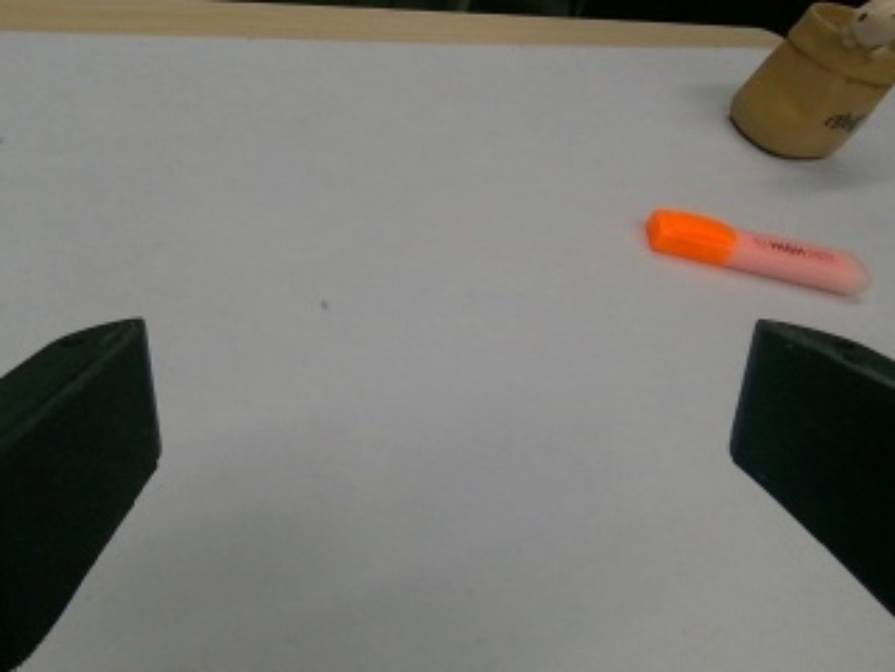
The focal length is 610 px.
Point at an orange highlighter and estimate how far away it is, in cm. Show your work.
Position in the image: (692, 236)
Endpoints: (646, 225), (867, 277)
Size in pixels = √((867 − 646)² + (277 − 225)²) = 227 px
True size ≈ 12.2 cm
Distance from the camera = focal length × true size ÷ size in pixels = 610 × 12.2 ÷ 227 = 32.8 cm
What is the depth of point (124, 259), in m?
0.24
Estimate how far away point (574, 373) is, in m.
0.25
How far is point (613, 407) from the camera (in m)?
0.24
